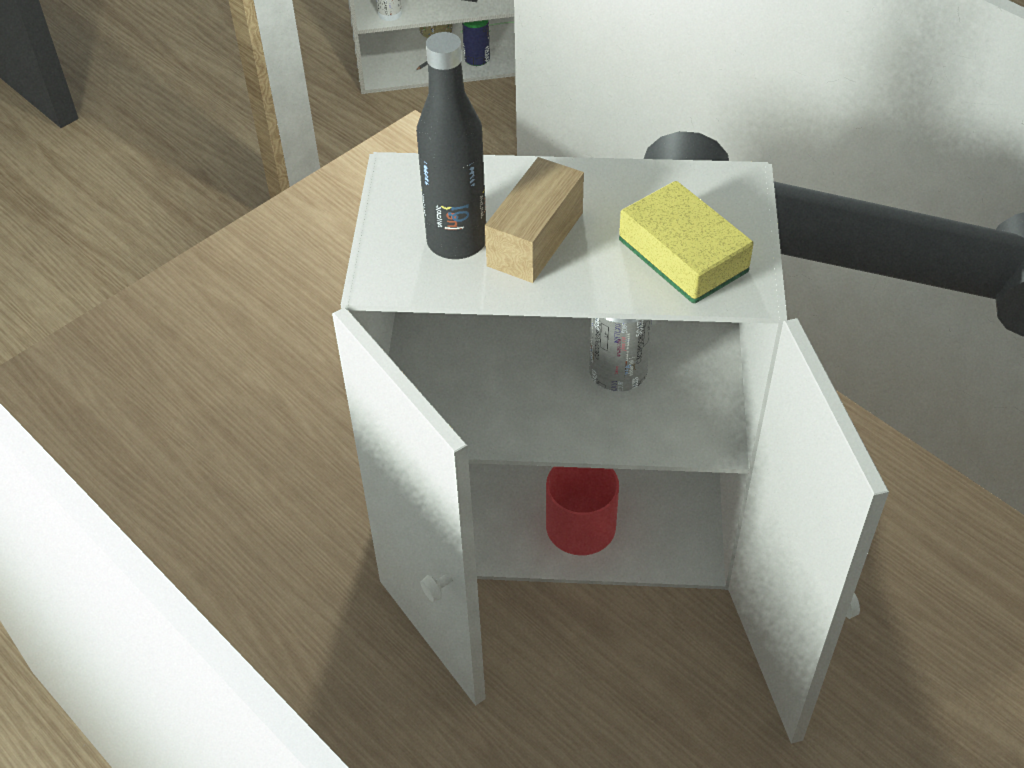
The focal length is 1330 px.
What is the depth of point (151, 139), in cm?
323.5
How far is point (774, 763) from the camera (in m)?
1.473
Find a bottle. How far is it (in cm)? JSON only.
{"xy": [450, 156], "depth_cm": 120.0}
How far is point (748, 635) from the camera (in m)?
1.565
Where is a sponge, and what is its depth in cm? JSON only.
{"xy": [685, 241], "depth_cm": 125.4}
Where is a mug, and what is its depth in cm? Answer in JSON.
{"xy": [581, 498], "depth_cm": 169.1}
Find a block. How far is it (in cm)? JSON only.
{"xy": [534, 219], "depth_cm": 125.5}
